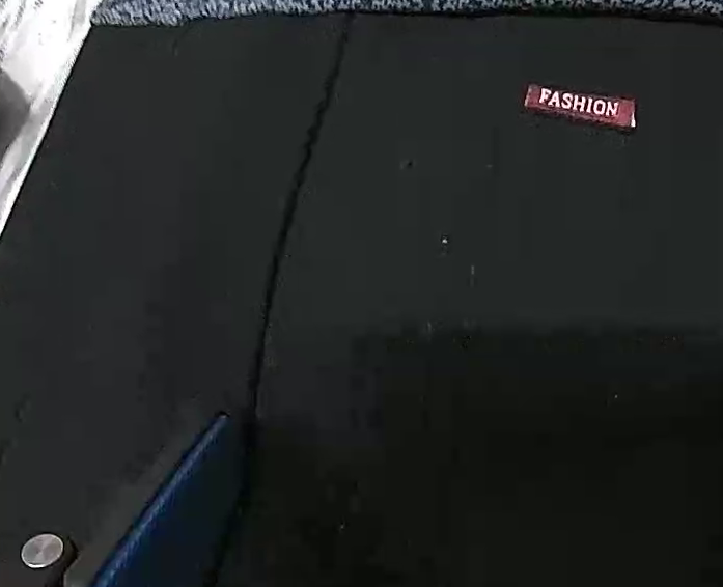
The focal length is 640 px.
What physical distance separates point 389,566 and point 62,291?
0.096m

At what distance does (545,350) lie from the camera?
110mm

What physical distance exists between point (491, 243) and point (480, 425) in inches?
1.32

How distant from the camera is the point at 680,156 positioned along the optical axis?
11.0 cm

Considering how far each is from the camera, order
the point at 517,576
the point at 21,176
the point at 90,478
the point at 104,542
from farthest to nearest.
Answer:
the point at 21,176
the point at 90,478
the point at 517,576
the point at 104,542

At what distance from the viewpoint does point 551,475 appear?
0.104m

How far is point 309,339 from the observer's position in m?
0.122

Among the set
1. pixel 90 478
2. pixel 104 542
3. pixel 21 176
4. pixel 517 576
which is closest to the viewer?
pixel 104 542

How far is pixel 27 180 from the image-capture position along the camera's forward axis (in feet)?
0.533

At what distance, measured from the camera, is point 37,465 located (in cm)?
13.0

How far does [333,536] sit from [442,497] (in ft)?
0.070

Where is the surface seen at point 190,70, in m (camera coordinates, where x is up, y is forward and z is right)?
(0.053, 0.147, -0.044)

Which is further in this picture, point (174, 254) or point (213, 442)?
point (174, 254)

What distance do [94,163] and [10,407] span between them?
0.208ft

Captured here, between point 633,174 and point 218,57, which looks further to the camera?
point 218,57

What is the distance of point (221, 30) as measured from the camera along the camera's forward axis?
0.146 metres

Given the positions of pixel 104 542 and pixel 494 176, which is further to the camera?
pixel 494 176

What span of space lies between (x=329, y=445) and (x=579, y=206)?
0.064m

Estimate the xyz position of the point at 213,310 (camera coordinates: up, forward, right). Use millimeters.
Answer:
(-4, 129, -30)

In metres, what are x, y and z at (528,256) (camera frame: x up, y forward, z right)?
(0.007, 0.114, 0.030)

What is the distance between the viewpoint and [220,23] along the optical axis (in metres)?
0.147

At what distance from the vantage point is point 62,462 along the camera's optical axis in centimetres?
12.8

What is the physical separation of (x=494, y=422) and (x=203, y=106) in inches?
3.74
